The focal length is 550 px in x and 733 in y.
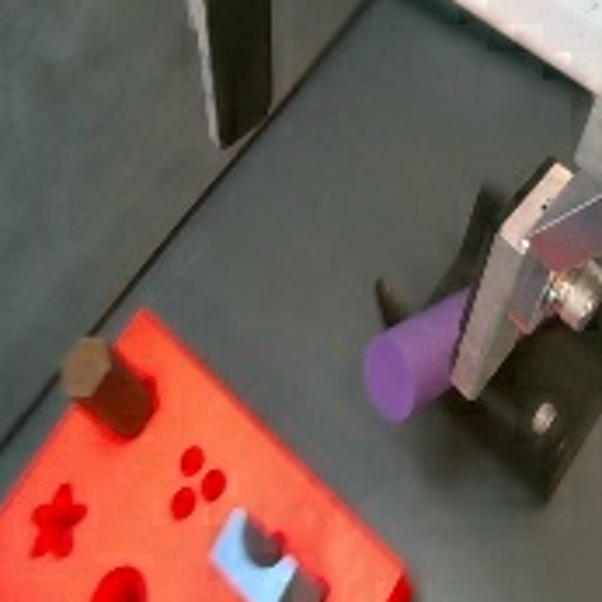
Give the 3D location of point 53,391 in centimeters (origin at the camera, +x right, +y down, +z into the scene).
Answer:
(-20.5, 5.7, 45.1)

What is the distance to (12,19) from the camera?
0.428 meters

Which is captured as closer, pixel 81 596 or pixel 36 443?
pixel 81 596

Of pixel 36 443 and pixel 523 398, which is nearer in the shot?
pixel 523 398

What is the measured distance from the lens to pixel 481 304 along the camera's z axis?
121 millimetres

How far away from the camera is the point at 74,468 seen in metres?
0.356

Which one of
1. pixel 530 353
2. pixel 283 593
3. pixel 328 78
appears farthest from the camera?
pixel 328 78

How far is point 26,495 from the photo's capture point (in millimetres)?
359

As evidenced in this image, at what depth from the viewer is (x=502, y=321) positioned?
0.120 metres

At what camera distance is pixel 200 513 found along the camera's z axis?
1.045ft

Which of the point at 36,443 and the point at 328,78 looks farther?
the point at 328,78

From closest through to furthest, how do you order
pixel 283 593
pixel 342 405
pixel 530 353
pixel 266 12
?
pixel 266 12 → pixel 283 593 → pixel 530 353 → pixel 342 405

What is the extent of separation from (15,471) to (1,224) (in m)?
0.147

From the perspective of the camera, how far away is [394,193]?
17.09 inches

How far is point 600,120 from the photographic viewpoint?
3.72 inches

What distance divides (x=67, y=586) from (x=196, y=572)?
8.5 cm

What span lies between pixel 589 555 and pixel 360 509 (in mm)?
133

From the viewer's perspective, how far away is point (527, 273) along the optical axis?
0.357ft

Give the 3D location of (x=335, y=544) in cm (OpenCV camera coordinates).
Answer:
(1.9, 9.9, 29.0)

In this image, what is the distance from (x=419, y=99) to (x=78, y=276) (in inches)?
12.06

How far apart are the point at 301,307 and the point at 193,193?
13.5cm

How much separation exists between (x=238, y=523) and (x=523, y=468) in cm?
16.1

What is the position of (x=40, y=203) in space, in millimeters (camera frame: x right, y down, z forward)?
(-209, -58, 441)
